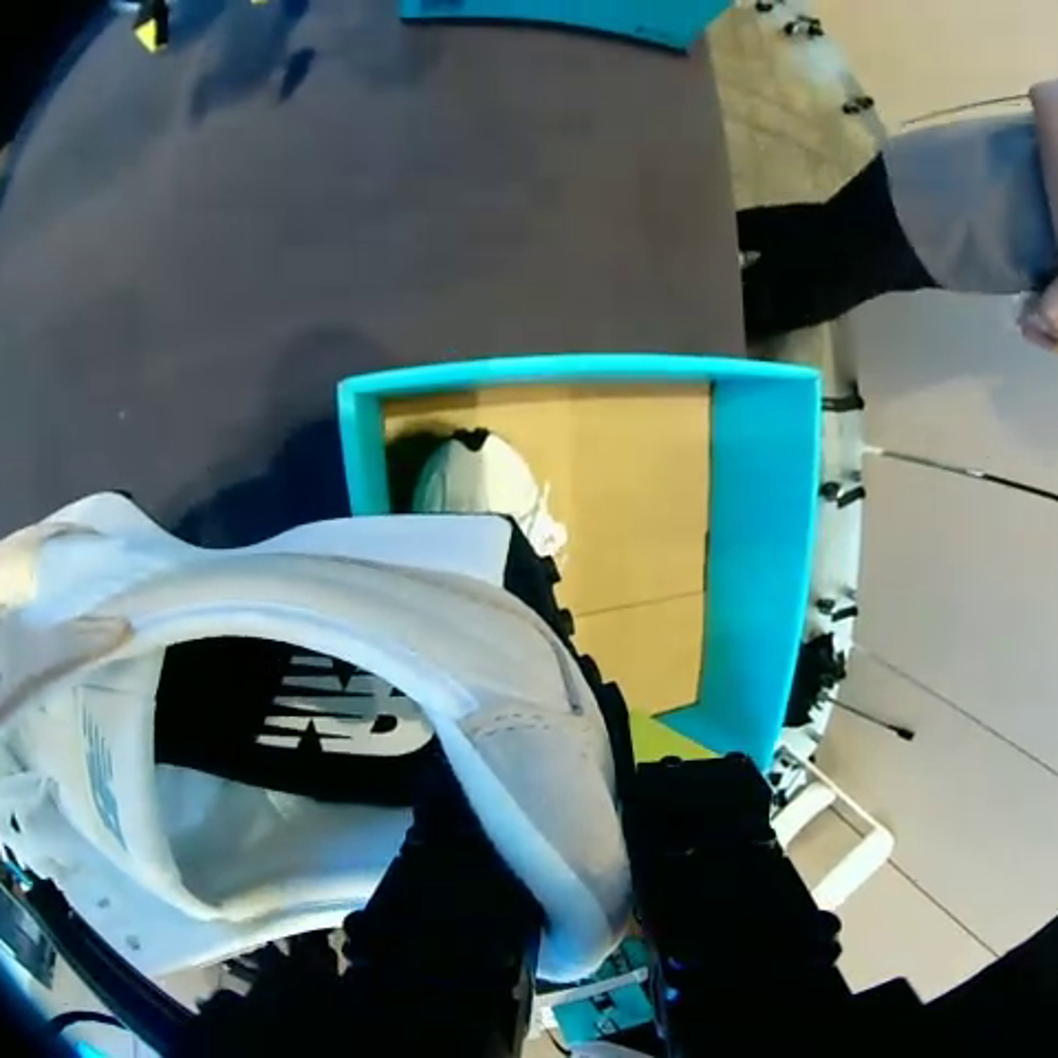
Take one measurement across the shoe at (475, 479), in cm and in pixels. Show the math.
Actual size ≈ 8.8 cm
Edge pixels: (426, 463), (547, 504)
Apparent size = √((547 − 426)² + (504 − 463)²) = 128 px
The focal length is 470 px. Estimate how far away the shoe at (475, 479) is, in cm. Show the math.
Depth = focal length × actual size / apparent size = 470 × 8.8 / 128 = 32.3 cm
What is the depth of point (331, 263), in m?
0.27
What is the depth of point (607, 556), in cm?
41.8
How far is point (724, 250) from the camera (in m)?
0.38
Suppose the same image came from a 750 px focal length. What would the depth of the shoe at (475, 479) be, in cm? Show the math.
Depth = focal length × actual size / apparent size = 750 × 8.8 / 128 = 51.6 cm
